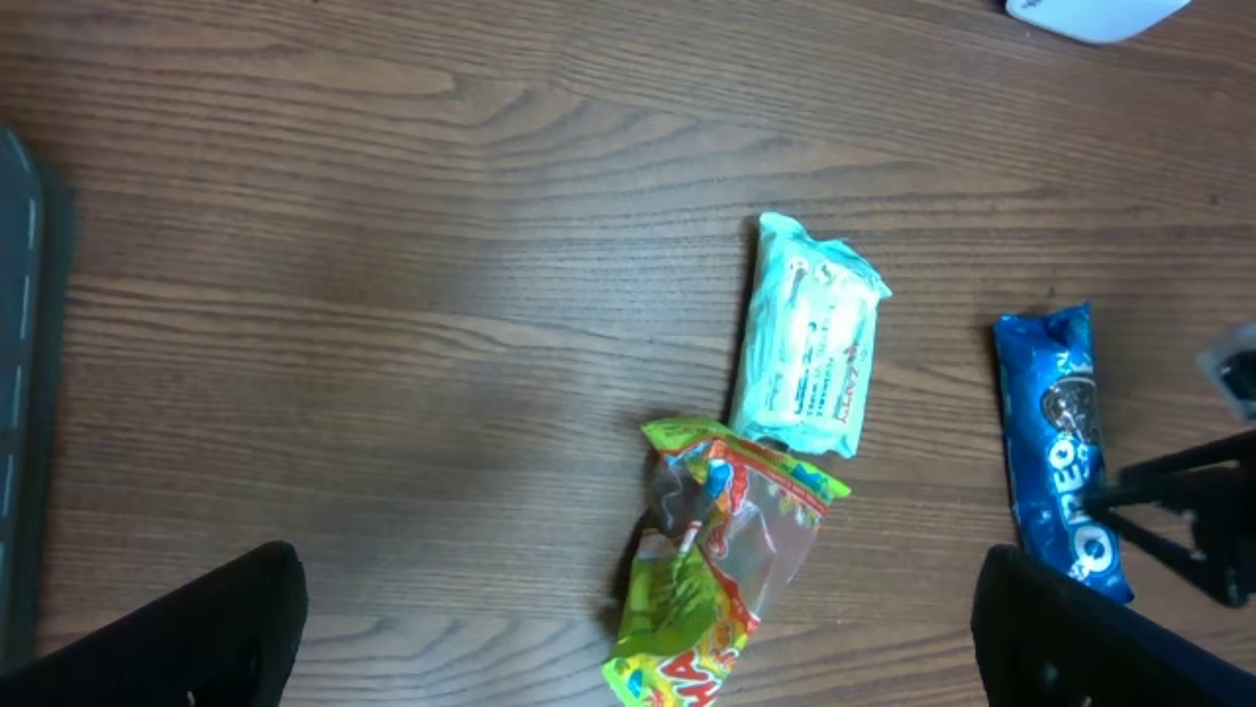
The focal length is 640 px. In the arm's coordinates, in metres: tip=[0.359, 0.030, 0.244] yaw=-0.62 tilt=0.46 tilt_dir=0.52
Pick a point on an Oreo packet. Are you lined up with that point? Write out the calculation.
Oreo packet: pixel (1052, 438)
Going straight down, the gripper lands at: (531, 399)
Gap right in the picture: about 0.300 m
Gap up in the picture: about -0.023 m
Picture right, in the arm's axes = (cos(yaw), sin(yaw)) = (cos(-0.62), sin(-0.62)) = (0.814, -0.581)
Picture up, in the arm's axes = (-sin(yaw), cos(yaw)) = (0.581, 0.814)
Move = gap right * picture right + gap up * picture up = 0.300 * (0.814, -0.581) + (-0.023) * (0.581, 0.814) = (0.231, -0.193) m
New position = tip + move = (0.359, 0.030) + (0.231, -0.193) = (0.590, -0.163) m
Distance to move = sqrt(0.231^2 + (-0.193)^2) = 0.301 m
Lined up (within 0.02 m)? 0.301 >= 0.02, so no
